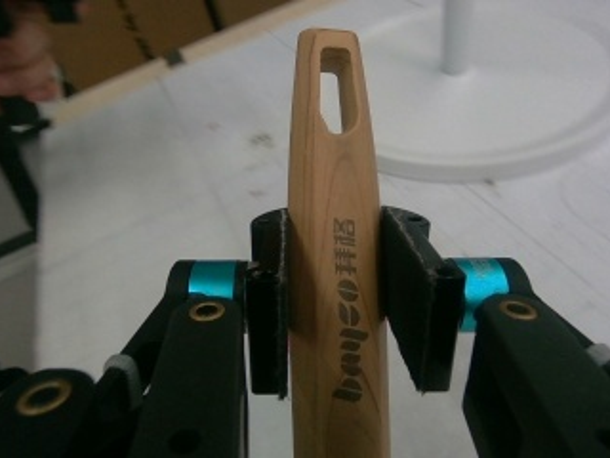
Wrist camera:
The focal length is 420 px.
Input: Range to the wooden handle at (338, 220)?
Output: 9.3 cm.
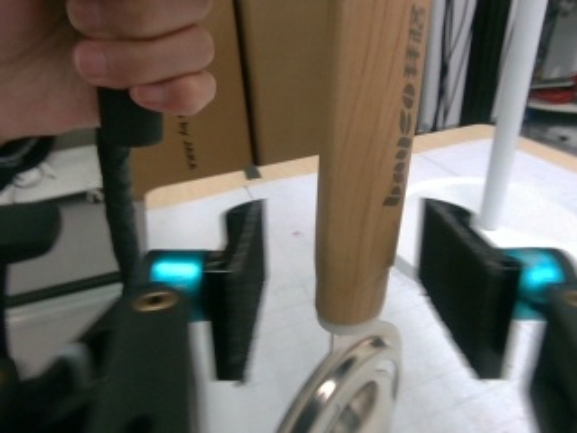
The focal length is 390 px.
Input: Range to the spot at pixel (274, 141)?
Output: 182.2 cm.
